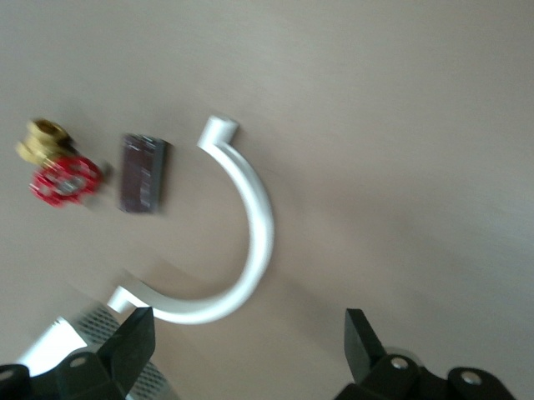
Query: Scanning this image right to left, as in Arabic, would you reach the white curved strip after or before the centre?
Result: After.
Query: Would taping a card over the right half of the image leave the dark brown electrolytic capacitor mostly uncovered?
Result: Yes.
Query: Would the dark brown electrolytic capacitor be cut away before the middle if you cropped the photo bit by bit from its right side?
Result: No.
